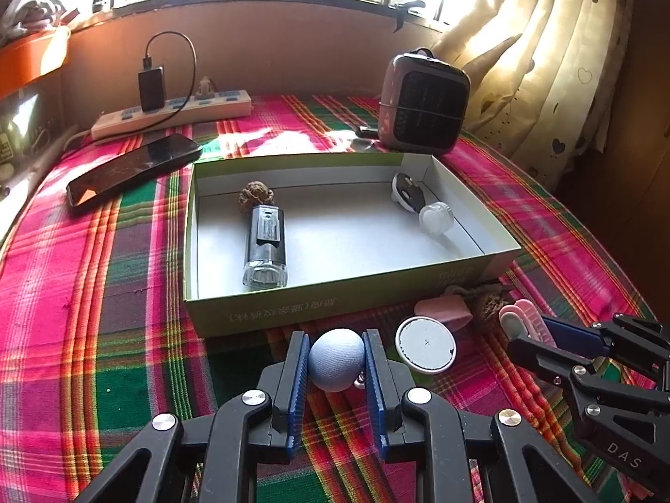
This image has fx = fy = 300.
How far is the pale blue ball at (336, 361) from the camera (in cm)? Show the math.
Actual size ≈ 2.4 cm
Opposite edges: (336, 328), (336, 391)
Size in the image = 391 - 328 = 63 px
Distance from the camera = focal length · actual size / size in the image = 300 · 2.4 / 63 = 11.4 cm
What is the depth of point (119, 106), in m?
0.410
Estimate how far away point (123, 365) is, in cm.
13.5
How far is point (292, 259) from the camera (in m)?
0.210
